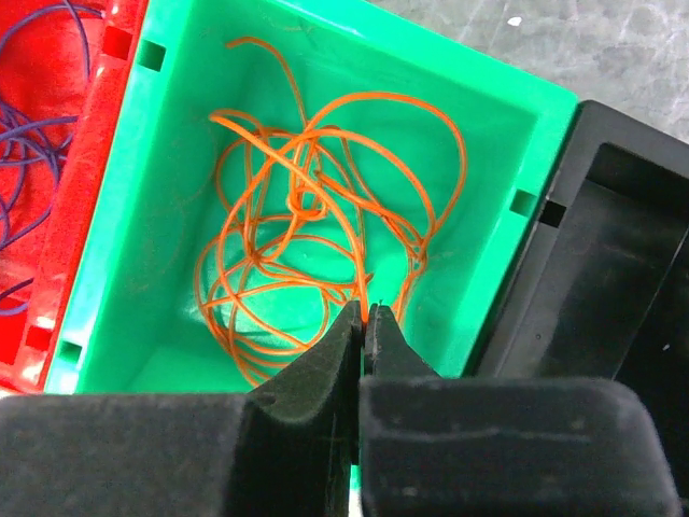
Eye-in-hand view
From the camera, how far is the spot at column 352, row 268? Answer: roughly 21.8 centimeters
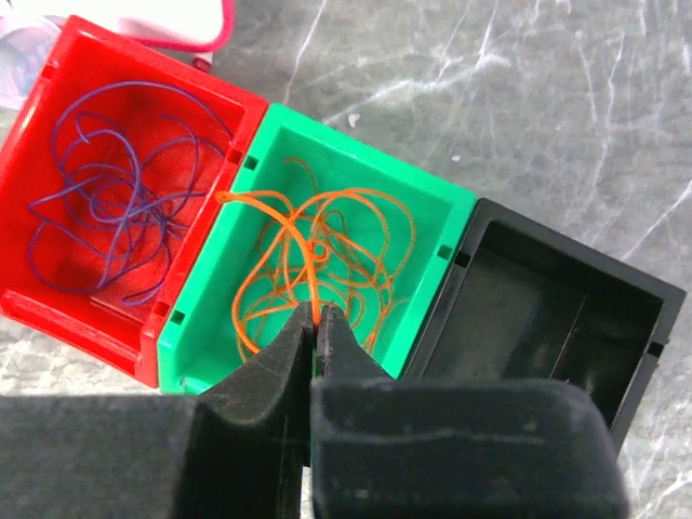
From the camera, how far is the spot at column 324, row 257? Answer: roughly 31.5 centimeters
